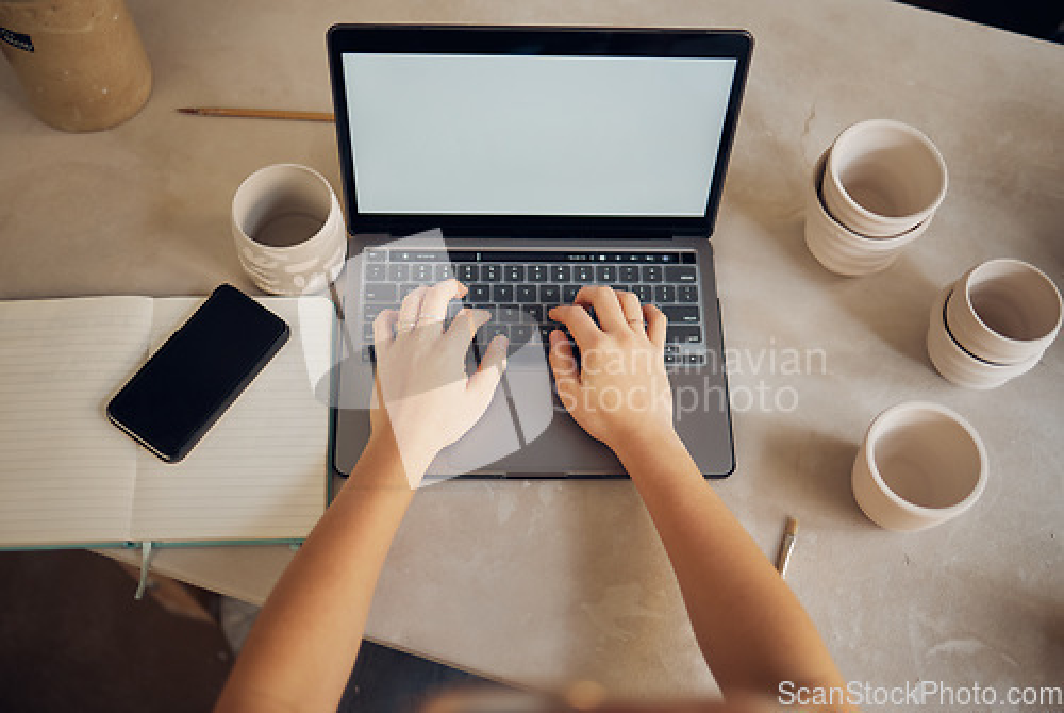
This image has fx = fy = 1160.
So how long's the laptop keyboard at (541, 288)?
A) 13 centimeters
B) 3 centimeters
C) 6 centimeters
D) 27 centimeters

D

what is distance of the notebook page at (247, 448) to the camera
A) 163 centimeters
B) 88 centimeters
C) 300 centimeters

B

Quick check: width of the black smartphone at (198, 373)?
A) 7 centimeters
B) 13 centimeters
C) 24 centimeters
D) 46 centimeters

A

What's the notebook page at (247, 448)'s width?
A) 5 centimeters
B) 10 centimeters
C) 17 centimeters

C

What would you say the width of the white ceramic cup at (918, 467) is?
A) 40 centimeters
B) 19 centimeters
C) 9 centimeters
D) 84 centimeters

C

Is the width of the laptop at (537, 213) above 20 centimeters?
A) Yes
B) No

A

